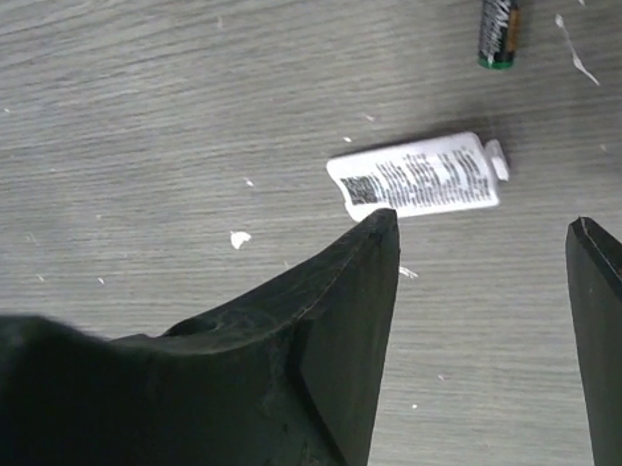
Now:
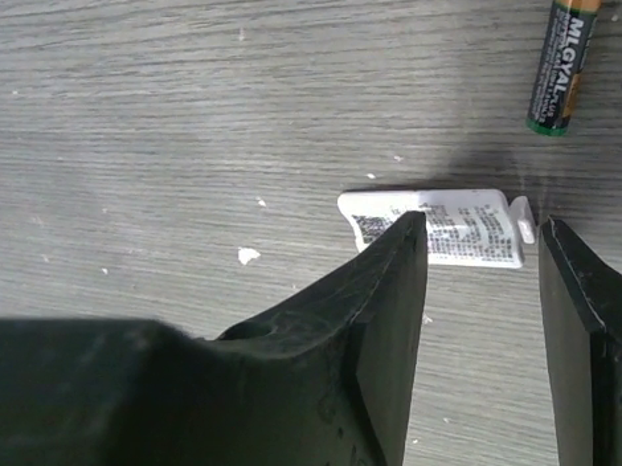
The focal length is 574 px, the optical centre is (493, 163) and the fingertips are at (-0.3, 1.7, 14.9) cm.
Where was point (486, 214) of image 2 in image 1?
[463, 156]
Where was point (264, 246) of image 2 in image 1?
[254, 227]
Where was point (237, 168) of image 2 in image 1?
[224, 152]
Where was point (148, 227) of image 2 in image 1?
[142, 226]
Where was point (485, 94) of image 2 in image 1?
[440, 46]
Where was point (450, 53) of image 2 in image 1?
[406, 13]
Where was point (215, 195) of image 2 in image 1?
[204, 182]
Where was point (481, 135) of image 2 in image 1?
[440, 85]
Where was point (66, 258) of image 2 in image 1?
[62, 274]
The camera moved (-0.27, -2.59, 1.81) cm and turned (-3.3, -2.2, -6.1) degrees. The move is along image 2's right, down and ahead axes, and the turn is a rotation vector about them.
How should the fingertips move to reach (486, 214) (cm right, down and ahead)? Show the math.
Match in image 1: (463, 156)
Lens distortion: small
With the camera's turn undone = (463, 156) rotated by (3.3, 2.2, 6.1) degrees = (488, 121)
Disparity in y = 121 - 214 = -93 px
Pixels from centre = 121 - 163 = -42 px
Depth = (focal length · move down - pixels from centre · move ahead) / disparity = (574 · (-2.59) - (-42) · 1.81) / (-93) = (-1486.66 - (-76.02)) / (-93) = -1410.64 / (-93) = 15.2 cm
Right of the camera = (x - centre x) · depth / focal length = (486 - 493) · 15.2 / 574 = -0.2 cm
Down from the camera = (y - centre y) · depth / focal length = (214 - 163) · 15.2 / 574 = 1.4 cm
Offset = (right, down, depth) - fingertips = (-0.2, 1.4, 15.2) - (-0.3, 1.7, 14.9) = (0.1, -0.3, 0.3) cm
If I closed now, would that point be between the fingertips? yes
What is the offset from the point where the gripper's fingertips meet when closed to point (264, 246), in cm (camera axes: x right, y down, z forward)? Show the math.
Match in image 1: (254, 227)
Lens distortion: small
With the camera's turn undone = (254, 227) rotated by (3.3, 2.2, 6.1) degrees = (277, 169)
Disparity in y = 169 - 246 = -77 px
Pixels from centre = 169 - 163 = 6 px
Depth = (focal length · move down - pixels from centre · move ahead) / disparity = (574 · (-2.59) - 6 · 1.81) / (-77) = (-1486.66 - 10.86) / (-77) = -1497.52 / (-77) = 19.4 cm
Right of the camera = (x - centre x) · depth / focal length = (264 - 493) · 19.4 / 574 = -7.7 cm
Down from the camera = (y - centre y) · depth / focal length = (246 - 163) · 19.4 / 574 = 2.8 cm
Offset = (right, down, depth) - fingertips = (-7.7, 2.8, 19.4) - (-0.3, 1.7, 14.9) = (-7.4, 1.1, 4.5) cm
If I closed now, would that point be between the fingertips? no
